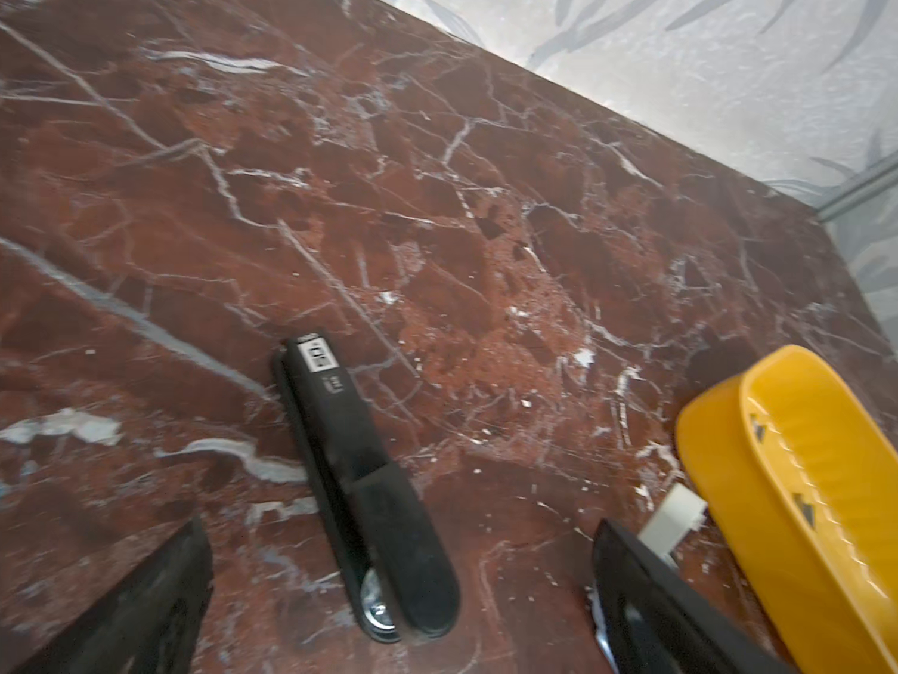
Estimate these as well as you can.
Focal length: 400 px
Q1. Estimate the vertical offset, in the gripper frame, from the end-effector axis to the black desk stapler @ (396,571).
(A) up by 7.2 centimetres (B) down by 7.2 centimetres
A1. B

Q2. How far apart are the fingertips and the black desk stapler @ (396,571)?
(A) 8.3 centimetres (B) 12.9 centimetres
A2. A

